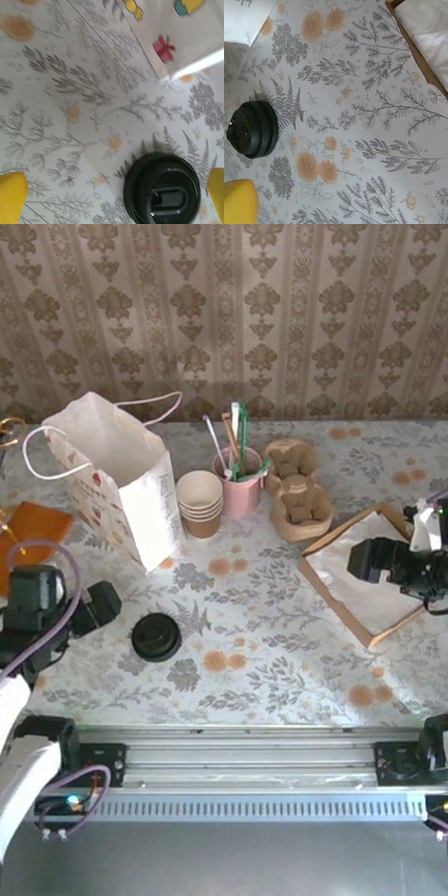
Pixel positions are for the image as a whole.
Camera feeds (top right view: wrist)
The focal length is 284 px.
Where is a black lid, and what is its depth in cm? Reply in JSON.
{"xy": [252, 128], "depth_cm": 41.0}
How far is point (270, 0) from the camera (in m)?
0.435
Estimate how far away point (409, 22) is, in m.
0.257
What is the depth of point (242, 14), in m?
0.417
